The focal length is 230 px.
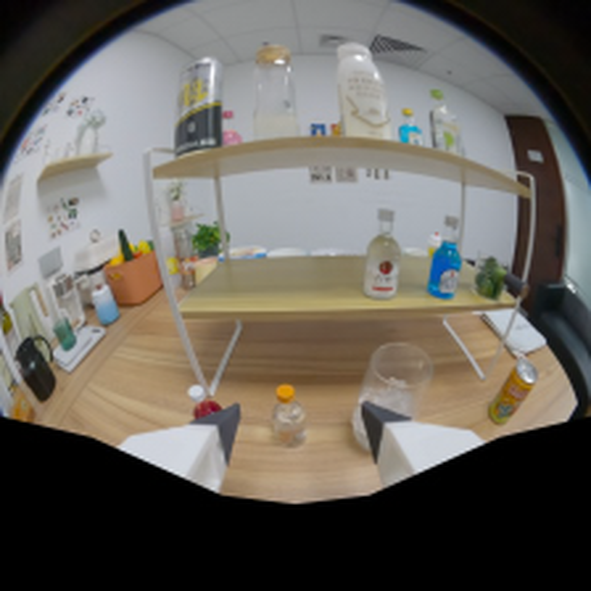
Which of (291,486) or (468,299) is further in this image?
(468,299)

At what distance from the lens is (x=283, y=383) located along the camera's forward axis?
0.348 meters

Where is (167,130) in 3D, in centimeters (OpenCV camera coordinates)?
(-87.8, -114.4, 106.0)

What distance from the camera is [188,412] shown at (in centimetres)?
29.0

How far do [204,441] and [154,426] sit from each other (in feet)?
0.934

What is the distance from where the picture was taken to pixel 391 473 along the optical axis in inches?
2.73

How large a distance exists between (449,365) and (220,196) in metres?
0.520

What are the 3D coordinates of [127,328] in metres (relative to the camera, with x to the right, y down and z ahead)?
(-0.459, 0.086, 0.505)

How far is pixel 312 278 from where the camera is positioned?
0.318 meters

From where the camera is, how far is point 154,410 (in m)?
0.284

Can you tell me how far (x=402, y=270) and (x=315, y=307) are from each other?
179 millimetres

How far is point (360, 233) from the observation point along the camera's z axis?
1.966m

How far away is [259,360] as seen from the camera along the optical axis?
15.87 inches

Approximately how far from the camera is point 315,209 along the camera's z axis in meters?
1.901

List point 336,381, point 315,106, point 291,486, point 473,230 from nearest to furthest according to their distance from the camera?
1. point 291,486
2. point 336,381
3. point 315,106
4. point 473,230

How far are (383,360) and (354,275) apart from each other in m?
0.138

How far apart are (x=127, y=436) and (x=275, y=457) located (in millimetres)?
232

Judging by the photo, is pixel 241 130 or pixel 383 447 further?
pixel 241 130

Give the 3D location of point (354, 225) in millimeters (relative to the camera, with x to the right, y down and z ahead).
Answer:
(526, -637, 1937)

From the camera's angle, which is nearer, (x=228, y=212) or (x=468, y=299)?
(x=468, y=299)

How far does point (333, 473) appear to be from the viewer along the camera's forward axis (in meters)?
0.206

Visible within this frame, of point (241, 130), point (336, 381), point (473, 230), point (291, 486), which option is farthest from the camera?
point (473, 230)

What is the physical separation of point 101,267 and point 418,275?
2.961 ft
